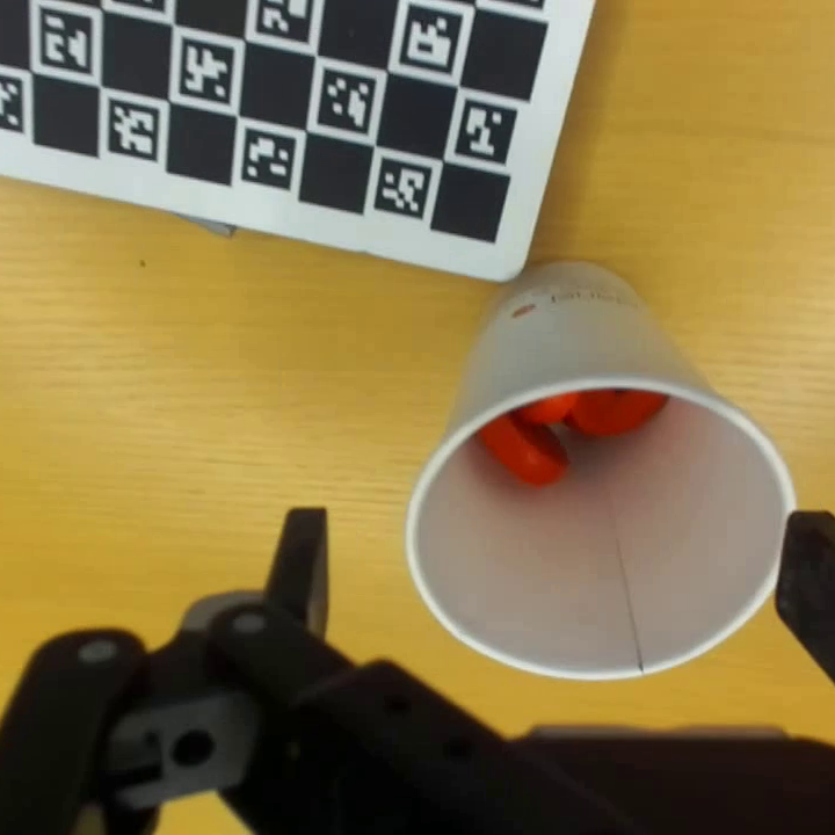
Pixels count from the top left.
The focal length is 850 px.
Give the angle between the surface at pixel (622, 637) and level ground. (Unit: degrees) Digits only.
80
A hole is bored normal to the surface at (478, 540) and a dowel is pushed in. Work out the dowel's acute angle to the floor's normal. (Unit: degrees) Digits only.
87
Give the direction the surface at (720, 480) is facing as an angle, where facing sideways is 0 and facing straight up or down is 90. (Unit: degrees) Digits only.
6
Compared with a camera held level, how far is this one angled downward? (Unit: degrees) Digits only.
60
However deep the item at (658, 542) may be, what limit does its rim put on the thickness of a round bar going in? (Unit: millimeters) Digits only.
81
